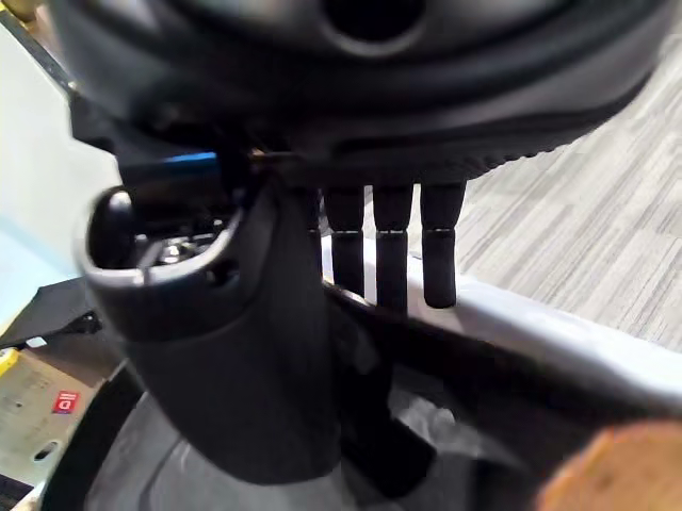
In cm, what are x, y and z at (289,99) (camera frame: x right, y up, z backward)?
(-0.9, 2.5, -5.0)

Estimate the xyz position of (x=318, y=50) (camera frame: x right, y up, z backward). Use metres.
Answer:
(-0.004, 0.030, -0.045)

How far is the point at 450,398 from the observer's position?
128 millimetres

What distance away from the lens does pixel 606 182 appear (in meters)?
0.847

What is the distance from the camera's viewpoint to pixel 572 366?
0.111 metres

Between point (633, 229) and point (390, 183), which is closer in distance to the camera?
point (390, 183)

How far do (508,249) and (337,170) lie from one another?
0.910 meters

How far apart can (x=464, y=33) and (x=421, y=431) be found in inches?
5.17

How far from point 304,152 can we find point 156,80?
26 millimetres

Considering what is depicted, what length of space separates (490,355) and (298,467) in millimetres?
83

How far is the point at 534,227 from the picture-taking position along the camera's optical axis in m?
0.874

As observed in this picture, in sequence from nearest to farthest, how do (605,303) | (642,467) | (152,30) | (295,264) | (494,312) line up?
1. (152,30)
2. (295,264)
3. (642,467)
4. (494,312)
5. (605,303)

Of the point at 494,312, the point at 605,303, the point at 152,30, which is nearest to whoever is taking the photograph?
the point at 152,30

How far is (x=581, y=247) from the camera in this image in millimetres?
768

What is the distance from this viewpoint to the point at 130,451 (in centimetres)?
20.4

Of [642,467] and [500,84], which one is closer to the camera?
[500,84]

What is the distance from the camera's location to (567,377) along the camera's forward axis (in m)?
0.110

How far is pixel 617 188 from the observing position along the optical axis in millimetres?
818

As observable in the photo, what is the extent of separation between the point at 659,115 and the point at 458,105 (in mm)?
1269

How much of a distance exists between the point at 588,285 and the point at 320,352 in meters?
0.821

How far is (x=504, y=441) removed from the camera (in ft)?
0.376

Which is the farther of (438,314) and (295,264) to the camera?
(438,314)

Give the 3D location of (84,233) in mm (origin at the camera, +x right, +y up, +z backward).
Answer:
(-46, 5, -55)
